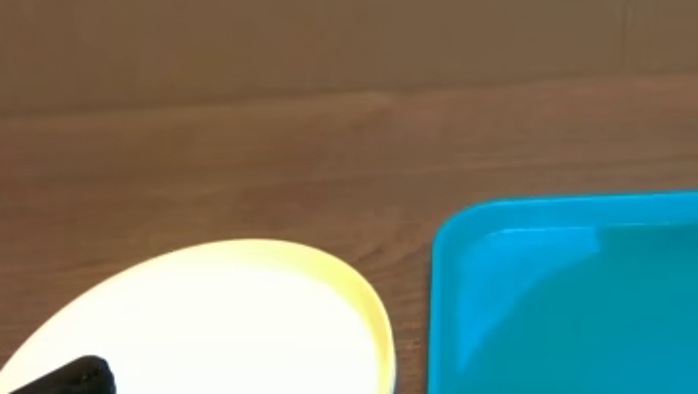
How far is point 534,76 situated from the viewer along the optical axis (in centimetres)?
58.8

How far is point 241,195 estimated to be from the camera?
1.565ft

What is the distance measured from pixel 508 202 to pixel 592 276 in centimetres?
7.2

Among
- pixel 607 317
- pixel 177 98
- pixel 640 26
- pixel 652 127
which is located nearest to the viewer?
pixel 607 317

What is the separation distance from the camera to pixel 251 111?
23.79 inches

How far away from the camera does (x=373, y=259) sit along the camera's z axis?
390 millimetres

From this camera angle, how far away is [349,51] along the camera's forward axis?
0.601m

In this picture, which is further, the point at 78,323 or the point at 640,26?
the point at 640,26

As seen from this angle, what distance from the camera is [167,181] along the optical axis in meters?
0.511

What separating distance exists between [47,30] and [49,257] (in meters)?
0.288

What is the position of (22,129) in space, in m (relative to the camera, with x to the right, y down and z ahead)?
(-0.311, -0.066, 0.640)

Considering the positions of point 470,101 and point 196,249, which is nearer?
point 196,249

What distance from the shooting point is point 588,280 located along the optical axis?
33.8 centimetres

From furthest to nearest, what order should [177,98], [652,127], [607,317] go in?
[177,98], [652,127], [607,317]

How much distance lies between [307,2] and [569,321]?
1.284ft

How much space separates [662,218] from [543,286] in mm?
98

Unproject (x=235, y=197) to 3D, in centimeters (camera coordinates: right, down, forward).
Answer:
(-8.1, 0.0, 47.5)

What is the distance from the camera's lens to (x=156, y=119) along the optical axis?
620 millimetres

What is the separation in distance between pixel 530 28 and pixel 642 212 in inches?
10.03

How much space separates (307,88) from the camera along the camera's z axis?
628 millimetres

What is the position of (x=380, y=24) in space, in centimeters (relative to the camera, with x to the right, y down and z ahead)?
(3.1, -16.1, 58.3)

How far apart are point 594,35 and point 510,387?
0.393 m

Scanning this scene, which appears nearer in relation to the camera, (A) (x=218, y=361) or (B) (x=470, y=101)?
(A) (x=218, y=361)
